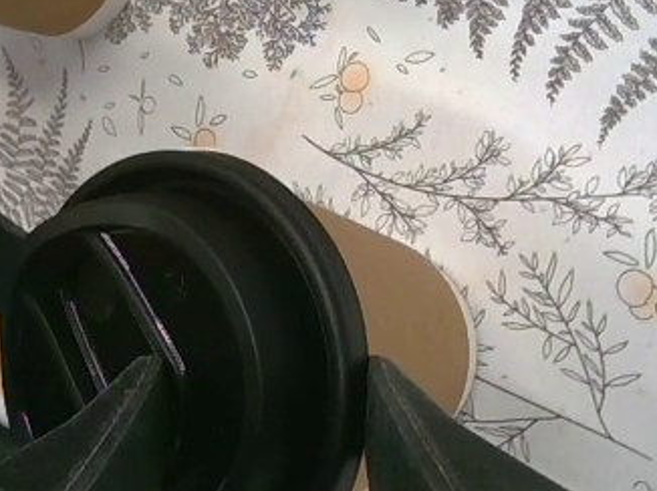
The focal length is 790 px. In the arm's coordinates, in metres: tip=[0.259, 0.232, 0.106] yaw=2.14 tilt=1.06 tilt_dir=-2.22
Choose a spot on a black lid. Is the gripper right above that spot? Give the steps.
Black lid: at (182, 256)
Going straight down, the gripper lands at: (267, 376)
Error right in the image ~ -0.008 m
Error up in the image ~ 0.021 m
Image right, in the arm's axes = (cos(yaw), sin(yaw)) = (cos(2.14), sin(2.14)) = (-0.539, 0.842)
Image up, in the arm's axes = (-sin(yaw), cos(yaw)) = (-0.842, -0.539)
Move = error right * image right + error up * image up = -0.008 * (-0.539, 0.842) + 0.021 * (-0.842, -0.539) = (-0.013, -0.018) m
Goal = tip + move = (0.259, 0.232) + (-0.013, -0.018) = (0.246, 0.214) m
Length of the move = sqrt((-0.013)**2 + (-0.018)**2) = 0.022 m
Lined up (within 0.02 m)? 0.022 >= 0.02, so no
